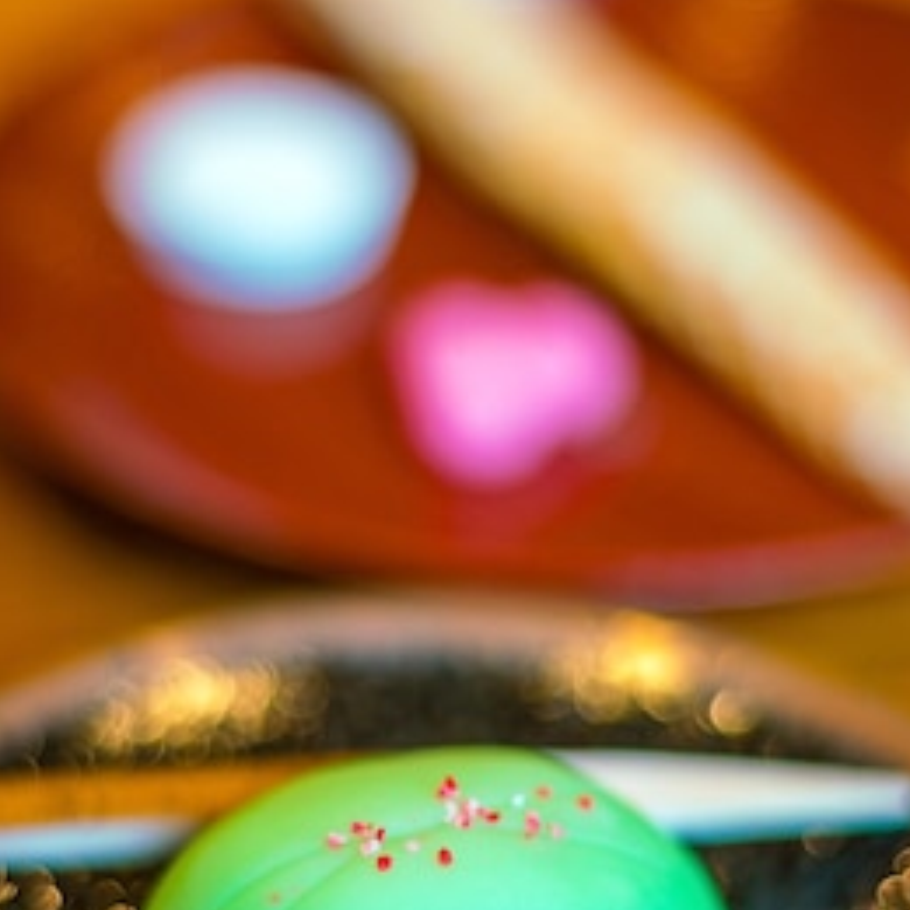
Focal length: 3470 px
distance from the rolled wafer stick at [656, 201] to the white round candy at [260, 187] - 1.5 in.
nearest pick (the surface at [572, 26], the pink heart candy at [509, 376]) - The pink heart candy at [509, 376].
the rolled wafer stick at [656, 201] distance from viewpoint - 13.4 in.
